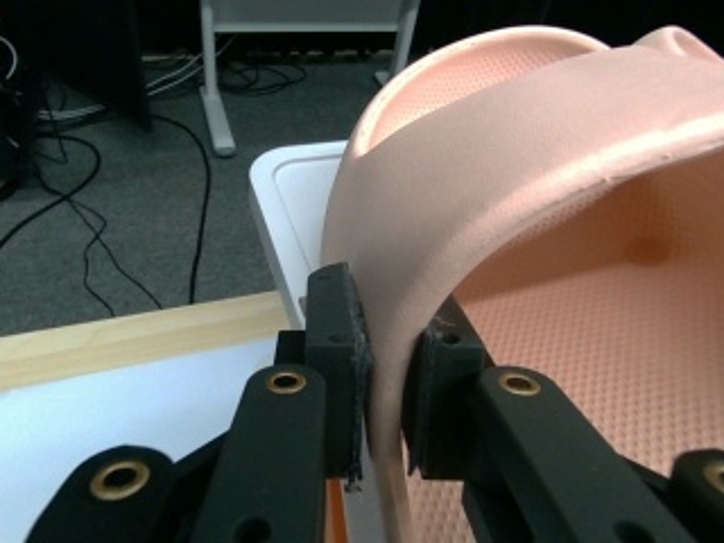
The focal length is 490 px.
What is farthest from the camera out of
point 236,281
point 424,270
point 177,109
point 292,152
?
point 177,109

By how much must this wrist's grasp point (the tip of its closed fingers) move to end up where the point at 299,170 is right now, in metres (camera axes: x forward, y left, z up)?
(0.089, 0.028, 0.049)

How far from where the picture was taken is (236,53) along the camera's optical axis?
201.6 cm

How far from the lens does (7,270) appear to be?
1165mm

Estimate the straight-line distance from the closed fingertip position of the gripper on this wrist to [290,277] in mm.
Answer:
53

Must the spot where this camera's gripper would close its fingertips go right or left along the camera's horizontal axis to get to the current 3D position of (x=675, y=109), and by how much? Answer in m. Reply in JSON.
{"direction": "right", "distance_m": 0.043}

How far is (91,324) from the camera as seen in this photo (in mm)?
352

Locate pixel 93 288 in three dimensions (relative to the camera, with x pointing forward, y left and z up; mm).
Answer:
(1179, 670, -42)

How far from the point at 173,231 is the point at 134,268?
0.16 m

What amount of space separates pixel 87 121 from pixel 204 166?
18.81 inches

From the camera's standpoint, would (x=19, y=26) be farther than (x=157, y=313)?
Yes

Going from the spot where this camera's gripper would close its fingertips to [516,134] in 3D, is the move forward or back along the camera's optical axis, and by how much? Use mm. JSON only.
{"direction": "back", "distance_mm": 33}

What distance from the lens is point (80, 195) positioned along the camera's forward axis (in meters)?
1.38

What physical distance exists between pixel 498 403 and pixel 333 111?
1.96 metres

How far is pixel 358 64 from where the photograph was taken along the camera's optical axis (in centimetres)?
221.0

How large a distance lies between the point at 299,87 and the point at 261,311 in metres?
1.81

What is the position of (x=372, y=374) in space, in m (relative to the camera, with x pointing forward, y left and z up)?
(0.082, -0.002, -0.017)

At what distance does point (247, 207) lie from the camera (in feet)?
4.79

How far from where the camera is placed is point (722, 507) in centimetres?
5.3

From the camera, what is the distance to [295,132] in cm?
177.4

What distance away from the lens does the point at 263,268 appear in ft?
4.32

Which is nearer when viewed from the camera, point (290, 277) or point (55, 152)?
point (290, 277)

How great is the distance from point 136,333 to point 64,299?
97.1cm

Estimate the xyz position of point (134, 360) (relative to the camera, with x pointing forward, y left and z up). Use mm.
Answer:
(325, 155, -61)

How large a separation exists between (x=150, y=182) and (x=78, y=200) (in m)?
0.21

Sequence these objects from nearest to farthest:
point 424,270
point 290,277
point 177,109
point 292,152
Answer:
point 424,270 → point 290,277 → point 292,152 → point 177,109
